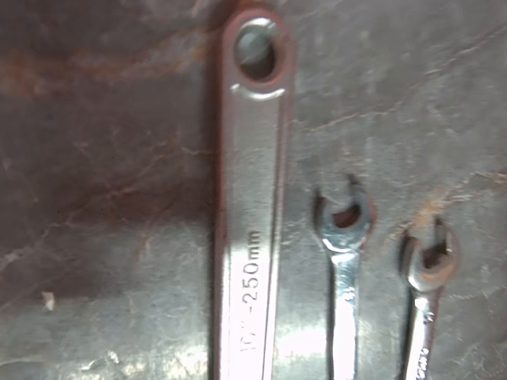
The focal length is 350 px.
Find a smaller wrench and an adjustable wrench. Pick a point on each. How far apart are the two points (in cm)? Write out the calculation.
Smaller wrench: at (428, 268), depth: about 15.9 cm
Adjustable wrench: at (257, 45), depth: about 12.1 cm
Difference in the image plane: about 11.0 cm
Depth difference = 15.9 - 12.1 = 3.8 cm
Distance = sqrt(difference in the image plane^2 + depth difference^2) = sqrt(11.0^2 + 3.8^2) = 11.6 cm
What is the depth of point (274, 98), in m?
0.12
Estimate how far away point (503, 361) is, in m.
0.20
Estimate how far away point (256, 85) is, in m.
0.12
